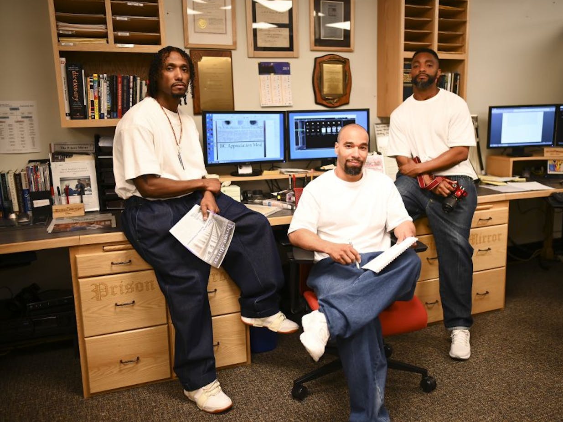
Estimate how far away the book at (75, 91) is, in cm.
261.5
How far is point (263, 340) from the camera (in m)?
2.725
